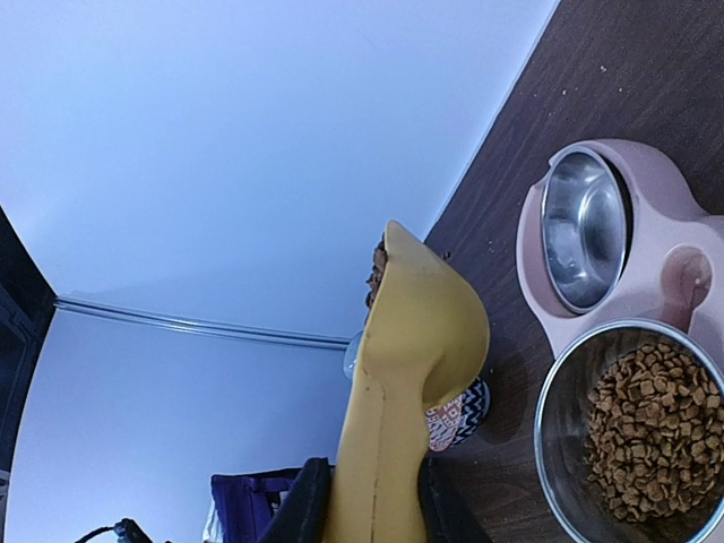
* **camera-to-pixel (600, 419) distance:** 0.197 m
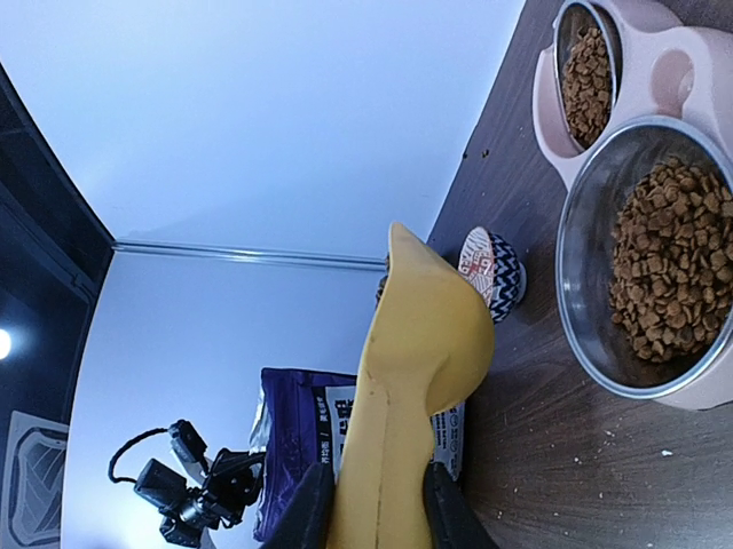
* **camera-to-pixel (415, 55) distance:** 0.529 m
